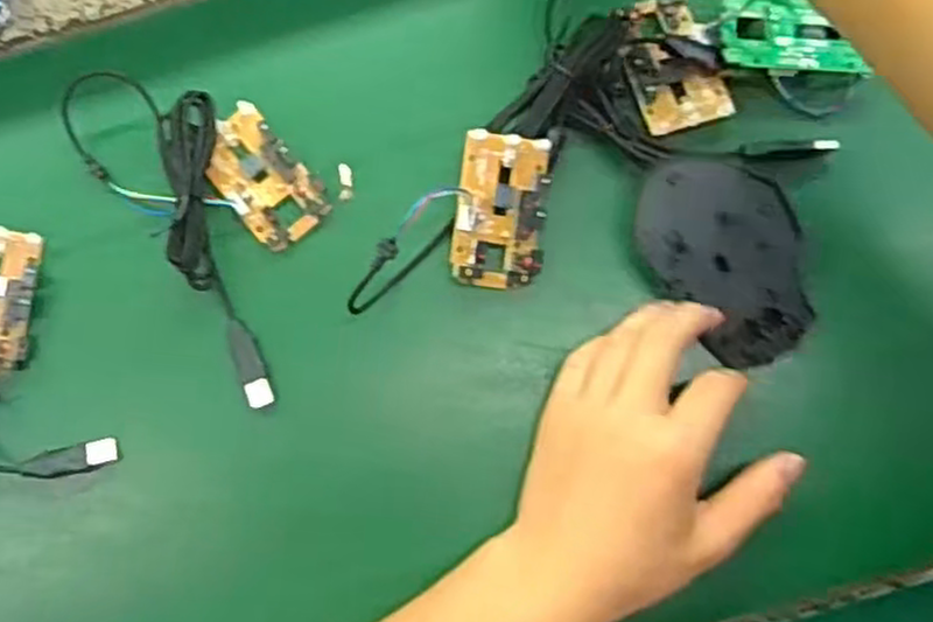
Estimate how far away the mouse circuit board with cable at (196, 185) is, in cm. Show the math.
Opposite edges: (65, 91), (276, 400)
Real size ≈ 19.9 cm
Size in pixels = √((276 - 65)² + (400 - 91)²) = 374 px
Focal length ≈ 860 px
Depth = focal length · real size / size in pixels = 860 · 19.9 / 374 = 45.8 cm
